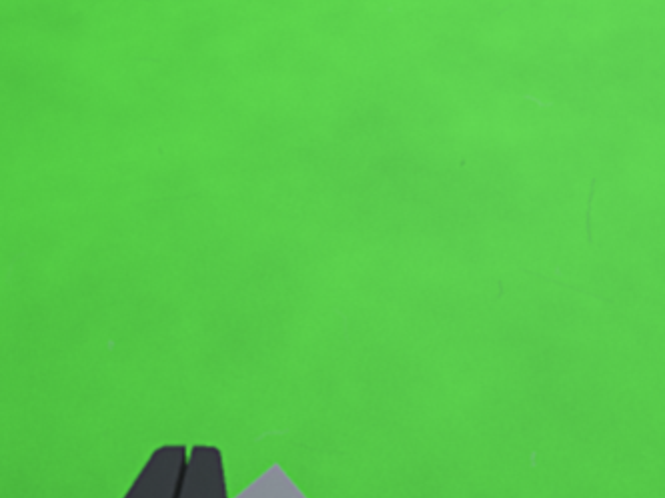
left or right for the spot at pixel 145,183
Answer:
Left.
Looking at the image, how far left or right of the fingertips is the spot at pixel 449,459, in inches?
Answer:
Right 2.0 inches.
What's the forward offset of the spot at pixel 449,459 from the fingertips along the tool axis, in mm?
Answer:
83 millimeters.
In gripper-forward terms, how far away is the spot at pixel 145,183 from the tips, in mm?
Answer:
153 millimeters.
